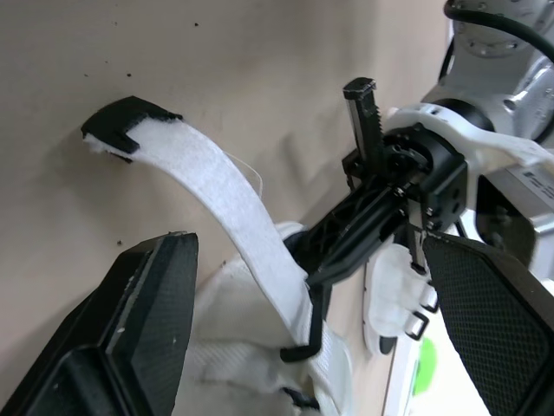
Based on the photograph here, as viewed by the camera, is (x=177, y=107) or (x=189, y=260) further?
(x=177, y=107)

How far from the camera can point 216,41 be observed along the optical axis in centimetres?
12.5

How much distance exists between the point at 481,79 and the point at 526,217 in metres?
0.097

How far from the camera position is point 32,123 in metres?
0.079

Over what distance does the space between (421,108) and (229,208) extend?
12.4 cm

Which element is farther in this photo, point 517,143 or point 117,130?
point 517,143

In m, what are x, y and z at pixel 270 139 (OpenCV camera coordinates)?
(-0.003, -0.032, 0.162)

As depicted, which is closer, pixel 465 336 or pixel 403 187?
pixel 465 336

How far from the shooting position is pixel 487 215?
15.1cm

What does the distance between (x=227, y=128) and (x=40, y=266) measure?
0.262 ft

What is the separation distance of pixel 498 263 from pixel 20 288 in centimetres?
11.0

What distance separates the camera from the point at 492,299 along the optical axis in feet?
0.232

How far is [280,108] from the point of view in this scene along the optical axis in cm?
16.5

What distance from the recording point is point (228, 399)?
4.73 inches

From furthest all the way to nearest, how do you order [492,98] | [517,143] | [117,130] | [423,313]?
[423,313]
[492,98]
[517,143]
[117,130]

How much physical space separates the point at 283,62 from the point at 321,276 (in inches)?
4.00

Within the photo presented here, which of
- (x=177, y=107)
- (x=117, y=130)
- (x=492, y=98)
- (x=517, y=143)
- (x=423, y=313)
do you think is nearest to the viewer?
(x=117, y=130)

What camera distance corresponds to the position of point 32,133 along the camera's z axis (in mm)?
80

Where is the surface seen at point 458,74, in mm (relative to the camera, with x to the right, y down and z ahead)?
(104, -77, 193)

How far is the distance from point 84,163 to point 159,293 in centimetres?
4.7

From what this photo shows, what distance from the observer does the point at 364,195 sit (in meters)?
0.163

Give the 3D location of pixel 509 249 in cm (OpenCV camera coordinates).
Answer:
(9.8, 1.7, 14.0)

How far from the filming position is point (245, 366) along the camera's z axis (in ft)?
0.398
